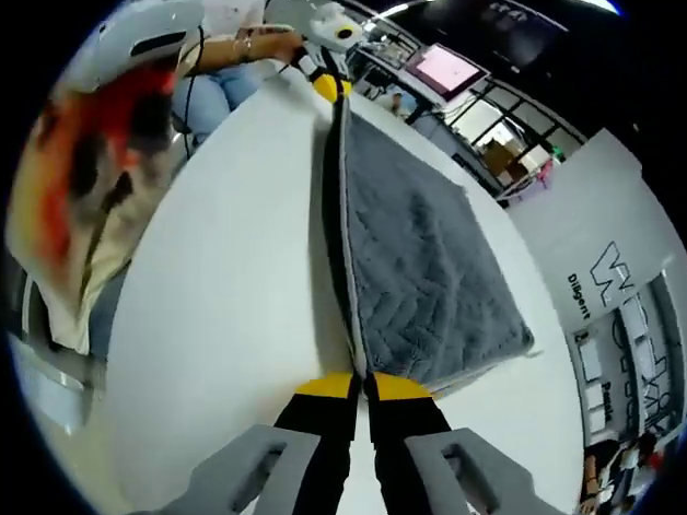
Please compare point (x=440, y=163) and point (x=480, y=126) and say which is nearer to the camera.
In this photo, of point (x=440, y=163) and point (x=480, y=126), the one closer to the camera is point (x=440, y=163).
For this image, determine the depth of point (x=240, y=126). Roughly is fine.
Measured from the camera, point (x=240, y=126) is 190 mm away.
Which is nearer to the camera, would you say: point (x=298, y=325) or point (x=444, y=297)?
Looking at point (x=298, y=325) and point (x=444, y=297), what sits nearer the lens is point (x=298, y=325).
